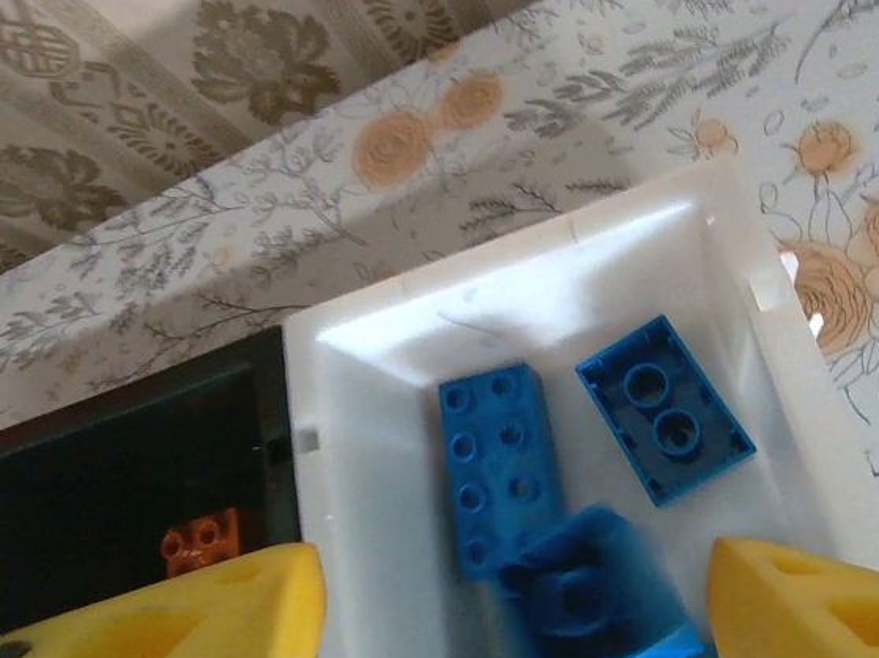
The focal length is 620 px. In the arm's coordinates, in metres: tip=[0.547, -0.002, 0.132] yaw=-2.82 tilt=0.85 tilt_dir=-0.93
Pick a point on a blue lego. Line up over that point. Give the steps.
Blue lego: pixel (670, 421)
Where the gripper would land: (612, 568)
Gap right in the picture ≈ 0.018 m
Gap up in the picture ≈ 0.039 m
Picture right, in the arm's axes = (cos(yaw), sin(yaw)) = (cos(-2.82), sin(-2.82)) = (-0.949, -0.316)
Picture up, in the arm's axes = (-sin(yaw), cos(yaw)) = (0.316, -0.949)
Move = gap right × picture right + gap up × picture up = 0.018 × (-0.949, -0.316) + 0.039 × (0.316, -0.949) = (-0.005, -0.043) m
New position = tip + move = (0.547, -0.002) + (-0.005, -0.043) = (0.542, -0.045) m
Distance to move = √((-0.005)² + (-0.043)²) = 0.043 m
Lined up before moving (within 0.02 m)? 0.043 ≥ 0.02, so no
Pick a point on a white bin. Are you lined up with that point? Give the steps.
White bin: pixel (681, 247)
Where the gripper would land: (612, 568)
Gap right in the picture ≈ 0.029 m
Gap up in the picture ≈ 0.074 m
Picture right, in the arm's axes = (cos(yaw), sin(yaw)) = (cos(-2.82), sin(-2.82)) = (-0.949, -0.316)
Picture up, in the arm's axes = (-sin(yaw), cos(yaw)) = (0.316, -0.949)
Move = gap right × picture right + gap up × picture up = 0.029 × (-0.949, -0.316) + 0.074 × (0.316, -0.949) = (-0.004, -0.079) m
New position = tip + move = (0.547, -0.002) + (-0.004, -0.079) = (0.543, -0.081) m
Distance to move = √((-0.004)² + (-0.079)²) = 0.079 m
Lined up (within 0.02 m)? 0.079 ≥ 0.02, so no
